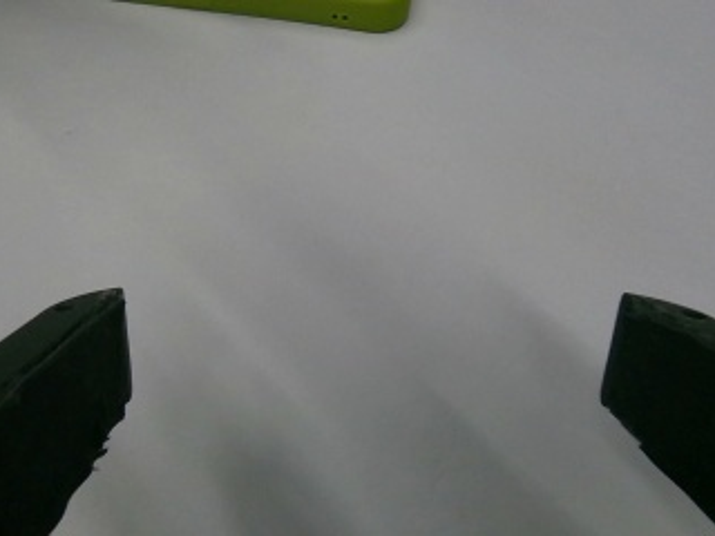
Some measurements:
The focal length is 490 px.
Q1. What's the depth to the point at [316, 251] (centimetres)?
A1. It's 15.1 cm away.

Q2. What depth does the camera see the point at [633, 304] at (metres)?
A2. 0.084 m from the camera.

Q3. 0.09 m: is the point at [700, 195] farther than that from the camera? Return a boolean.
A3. true

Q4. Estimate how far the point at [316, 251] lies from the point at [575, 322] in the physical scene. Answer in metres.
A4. About 0.078 m, straight-line.

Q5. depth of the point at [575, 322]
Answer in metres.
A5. Somewhere near 0.143 m.

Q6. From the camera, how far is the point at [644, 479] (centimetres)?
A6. Its depth is about 12.1 cm.

